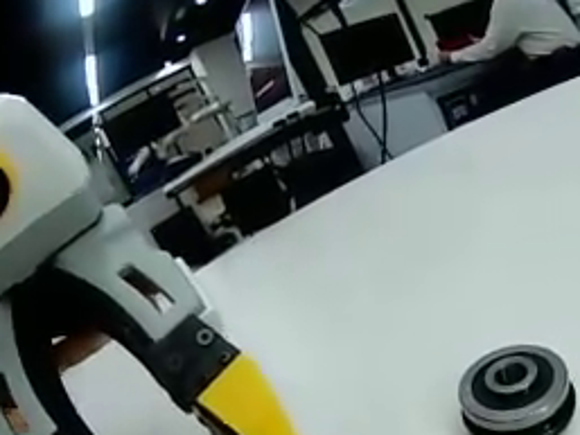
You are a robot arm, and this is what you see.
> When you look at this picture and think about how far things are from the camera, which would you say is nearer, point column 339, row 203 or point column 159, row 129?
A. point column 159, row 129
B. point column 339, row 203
B
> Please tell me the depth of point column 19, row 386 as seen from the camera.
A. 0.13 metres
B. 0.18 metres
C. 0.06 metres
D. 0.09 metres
A
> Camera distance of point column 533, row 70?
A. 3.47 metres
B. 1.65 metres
B
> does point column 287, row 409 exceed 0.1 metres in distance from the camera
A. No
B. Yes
B
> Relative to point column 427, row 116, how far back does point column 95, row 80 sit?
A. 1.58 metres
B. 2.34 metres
B
